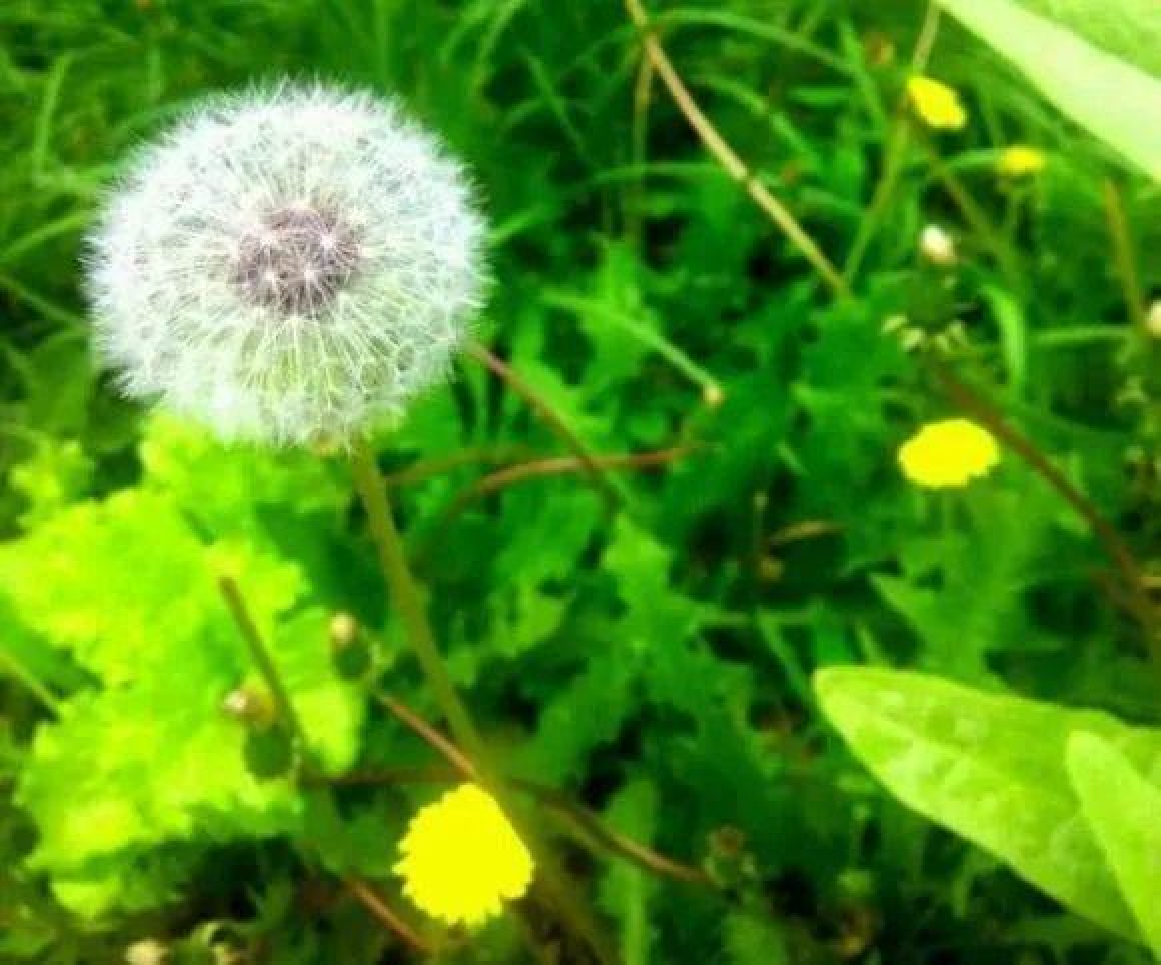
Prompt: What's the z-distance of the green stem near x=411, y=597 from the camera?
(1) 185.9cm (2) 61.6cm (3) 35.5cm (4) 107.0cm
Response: (3)

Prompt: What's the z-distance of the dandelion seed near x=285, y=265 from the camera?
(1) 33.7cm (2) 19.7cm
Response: (1)

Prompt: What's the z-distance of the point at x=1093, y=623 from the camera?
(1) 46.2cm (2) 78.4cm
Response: (1)

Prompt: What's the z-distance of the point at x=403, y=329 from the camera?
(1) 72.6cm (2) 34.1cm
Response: (2)

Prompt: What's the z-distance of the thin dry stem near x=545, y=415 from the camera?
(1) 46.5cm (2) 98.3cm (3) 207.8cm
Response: (1)

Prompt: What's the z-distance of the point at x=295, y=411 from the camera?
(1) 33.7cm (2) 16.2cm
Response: (1)

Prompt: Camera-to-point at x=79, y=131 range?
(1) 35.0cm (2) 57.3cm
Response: (2)

